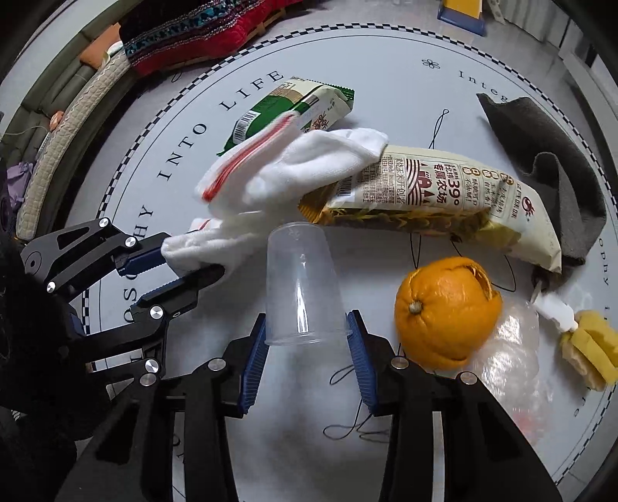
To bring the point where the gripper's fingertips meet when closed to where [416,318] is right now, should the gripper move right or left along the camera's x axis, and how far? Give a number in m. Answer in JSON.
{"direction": "right", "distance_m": 0.052}

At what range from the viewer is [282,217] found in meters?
0.132

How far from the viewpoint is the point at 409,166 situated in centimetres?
11.0

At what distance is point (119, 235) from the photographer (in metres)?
0.109

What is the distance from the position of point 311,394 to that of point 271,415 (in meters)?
0.036

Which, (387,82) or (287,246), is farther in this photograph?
(387,82)

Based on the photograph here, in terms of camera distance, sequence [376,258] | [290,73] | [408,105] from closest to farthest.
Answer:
1. [376,258]
2. [408,105]
3. [290,73]

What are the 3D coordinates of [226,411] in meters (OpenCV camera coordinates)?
(-0.026, 0.049, 0.062)

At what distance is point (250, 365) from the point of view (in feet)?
0.257

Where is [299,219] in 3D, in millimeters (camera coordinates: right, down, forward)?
(-5, -23, 135)

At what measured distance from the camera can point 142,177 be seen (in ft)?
0.723

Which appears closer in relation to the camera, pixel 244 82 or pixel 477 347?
pixel 477 347

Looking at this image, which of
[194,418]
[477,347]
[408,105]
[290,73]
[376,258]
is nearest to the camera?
[194,418]

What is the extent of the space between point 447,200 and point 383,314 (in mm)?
82

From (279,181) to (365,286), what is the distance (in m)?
0.086

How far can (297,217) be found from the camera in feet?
0.438

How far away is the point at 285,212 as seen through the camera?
0.425 feet

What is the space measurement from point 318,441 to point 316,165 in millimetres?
180

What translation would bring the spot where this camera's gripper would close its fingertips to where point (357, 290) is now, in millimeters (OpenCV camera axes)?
(32, -16, 24)

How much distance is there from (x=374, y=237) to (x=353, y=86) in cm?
16.6

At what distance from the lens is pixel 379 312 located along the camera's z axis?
14.8 centimetres

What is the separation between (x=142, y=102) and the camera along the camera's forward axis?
102.3 centimetres

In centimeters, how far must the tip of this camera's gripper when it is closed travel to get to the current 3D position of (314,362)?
3.7

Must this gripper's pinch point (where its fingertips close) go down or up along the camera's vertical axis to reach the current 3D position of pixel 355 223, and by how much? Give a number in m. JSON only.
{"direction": "up", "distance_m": 0.056}

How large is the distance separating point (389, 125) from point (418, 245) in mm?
111

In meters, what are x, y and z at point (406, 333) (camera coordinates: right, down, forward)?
(0.051, 0.038, 0.112)

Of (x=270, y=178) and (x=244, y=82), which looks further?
(x=244, y=82)
